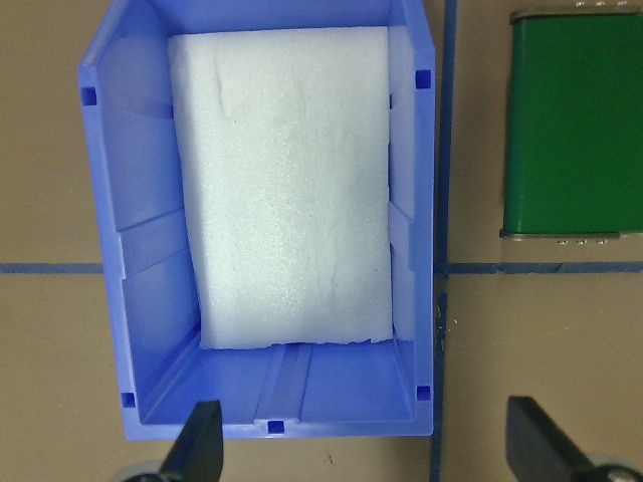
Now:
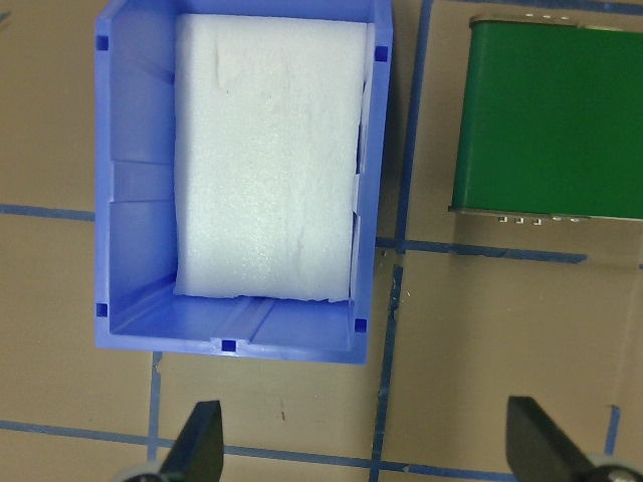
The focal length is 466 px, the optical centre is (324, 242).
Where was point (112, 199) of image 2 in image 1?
[123, 276]
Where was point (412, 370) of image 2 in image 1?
[465, 400]
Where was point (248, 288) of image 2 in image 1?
[281, 336]
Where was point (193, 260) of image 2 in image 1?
[217, 311]
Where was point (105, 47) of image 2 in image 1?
[94, 101]
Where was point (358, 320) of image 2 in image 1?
[420, 388]
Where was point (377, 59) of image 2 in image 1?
[419, 86]
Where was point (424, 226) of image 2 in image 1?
[467, 246]
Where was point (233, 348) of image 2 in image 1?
[281, 429]
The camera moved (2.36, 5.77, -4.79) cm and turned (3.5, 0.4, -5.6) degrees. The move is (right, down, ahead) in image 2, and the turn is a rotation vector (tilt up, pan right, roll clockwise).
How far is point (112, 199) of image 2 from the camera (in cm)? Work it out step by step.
Same point in image 1: (123, 276)
Lens distortion: small
With the camera's turn undone = (123, 276) rotated by (-3.5, -0.4, 5.6) degrees = (114, 285)
Parallax in y = 285 - 199 = 86 px
Pixels from centre = 285 - 242 = 43 px
Depth = (focal length × move down - pixels from centre × move ahead) / parallax = (466 × 5.77 - 43 × (-4.79)) / 86 = (2688.82 - (-205.97)) / 86 = 2894.79 / 86 = 33.7 cm
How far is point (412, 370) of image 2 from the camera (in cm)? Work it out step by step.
Same point in image 1: (465, 400)
Lens distortion: small
With the camera's turn undone = (465, 400) rotated by (-3.5, -0.4, 5.6) degrees = (447, 445)
Parallax in y = 445 - 370 = 75 px
Pixels from centre = 445 - 242 = 203 px
Depth = (focal length × move down - pixels from centre × move ahead) / parallax = (466 × 5.77 - 203 × (-4.79)) / 75 = (2688.82 - (-972.37)) / 75 = 3661.19 / 75 = 48.8 cm
